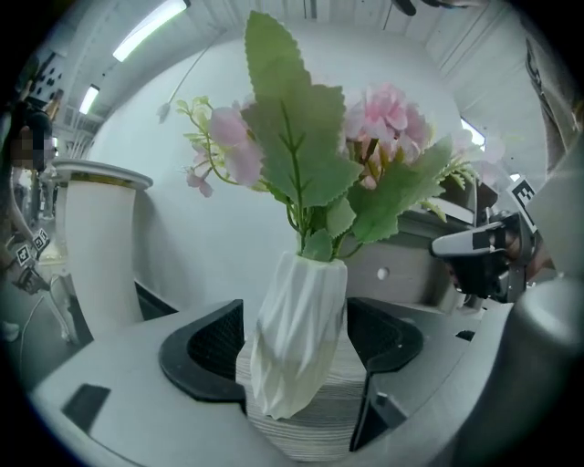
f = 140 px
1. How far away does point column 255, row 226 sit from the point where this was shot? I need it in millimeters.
514 mm
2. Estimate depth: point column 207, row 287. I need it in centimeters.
54.4 cm
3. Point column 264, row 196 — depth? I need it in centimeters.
50.5 cm
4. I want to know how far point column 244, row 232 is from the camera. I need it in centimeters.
51.8 cm
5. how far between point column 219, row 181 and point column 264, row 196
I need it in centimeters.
21.4 cm
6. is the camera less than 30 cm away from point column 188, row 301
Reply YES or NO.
NO
